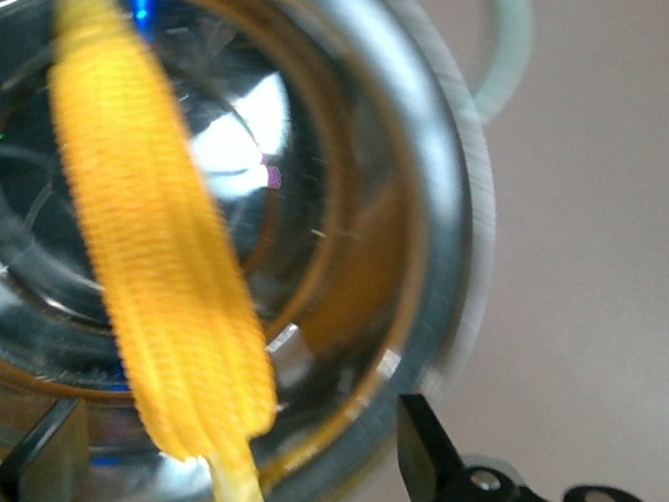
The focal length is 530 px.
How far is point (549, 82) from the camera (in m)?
0.30
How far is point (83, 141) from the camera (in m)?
0.19
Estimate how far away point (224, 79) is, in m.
0.25
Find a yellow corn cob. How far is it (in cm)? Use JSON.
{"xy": [160, 250], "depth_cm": 18.7}
